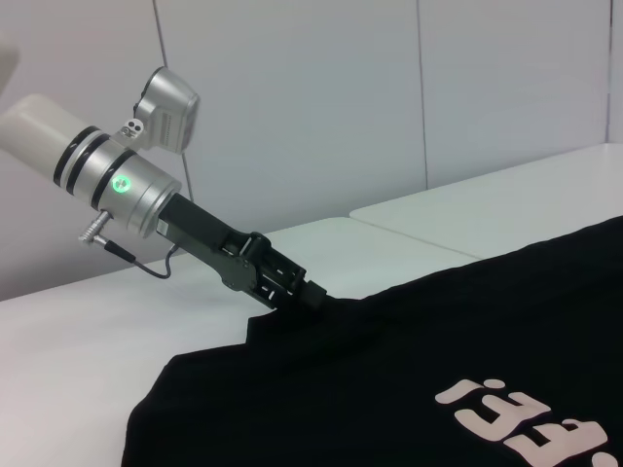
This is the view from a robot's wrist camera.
**delta depth the spot at column 369, row 17 vs the spot at column 98, row 406, in cm?**
~42.5 centimeters

**Do you think the spot at column 169, row 120 or the spot at column 361, row 216 is closer to the camera?**
The spot at column 169, row 120

**Is the spot at column 348, row 377 further back in the scene than the spot at column 254, row 108?**
No

**Is the spot at column 151, row 66 less than 160 centimeters out from the lens?**
Yes

**How much distance lies between the spot at column 348, row 377 and the spot at column 169, row 120, point to point, in cm?**
~28.3 centimeters

**dist the spot at column 98, row 406 to the spot at column 254, row 108, in cm?**
~49.2 centimeters

